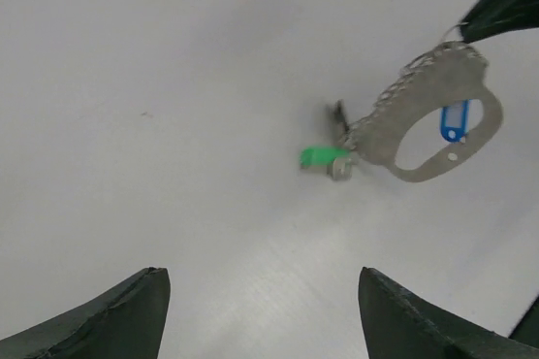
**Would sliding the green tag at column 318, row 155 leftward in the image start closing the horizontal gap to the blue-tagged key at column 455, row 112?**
no

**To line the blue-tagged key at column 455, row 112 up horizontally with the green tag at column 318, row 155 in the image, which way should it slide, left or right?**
left

